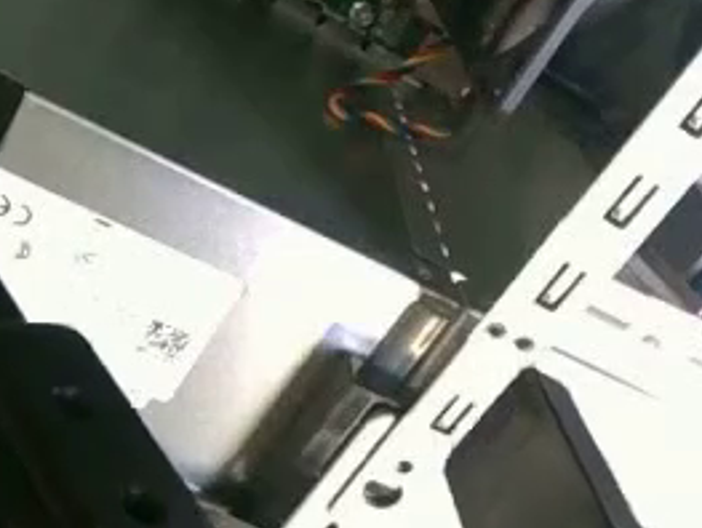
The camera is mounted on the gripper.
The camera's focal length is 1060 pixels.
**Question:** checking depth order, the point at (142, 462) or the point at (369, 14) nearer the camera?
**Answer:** The point at (142, 462).

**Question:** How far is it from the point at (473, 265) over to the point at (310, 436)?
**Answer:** Around 5.4cm.

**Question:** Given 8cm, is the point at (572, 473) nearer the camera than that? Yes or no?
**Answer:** No.

